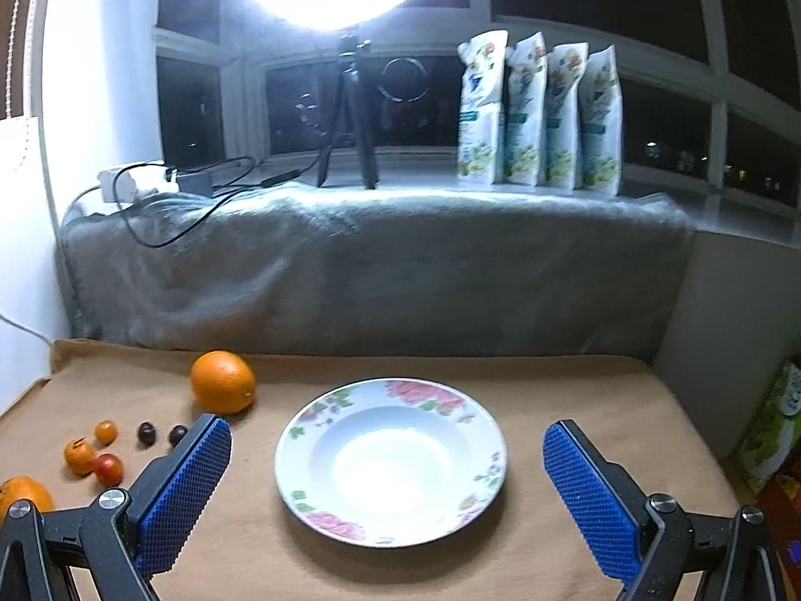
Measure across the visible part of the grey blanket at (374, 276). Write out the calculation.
Physical span ≈ 17.6 cm
Endpoints: (372, 355), (377, 191)
Span in the image = √((377 − 372)² + (355 − 191)²) = 164 px
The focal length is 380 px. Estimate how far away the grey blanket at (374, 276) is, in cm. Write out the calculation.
Depth = focal length × physical span ÷ span in the image = 380 × 17.6 ÷ 164 = 40.8 cm
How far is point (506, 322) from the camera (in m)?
0.394
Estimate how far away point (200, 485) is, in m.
0.085
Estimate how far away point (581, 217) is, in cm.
33.6
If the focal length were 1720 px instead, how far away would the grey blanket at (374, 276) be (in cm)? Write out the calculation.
Depth = focal length × physical span ÷ span in the image = 1720 × 17.6 ÷ 164 = 184.6 cm
